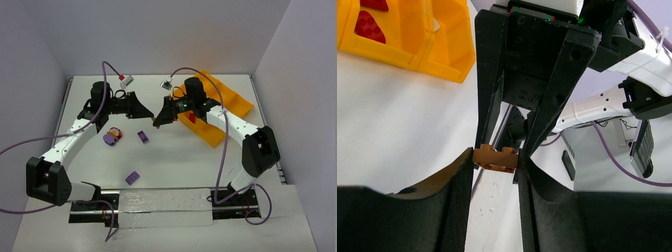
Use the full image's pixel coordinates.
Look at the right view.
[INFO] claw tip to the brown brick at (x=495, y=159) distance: 0.5 inches
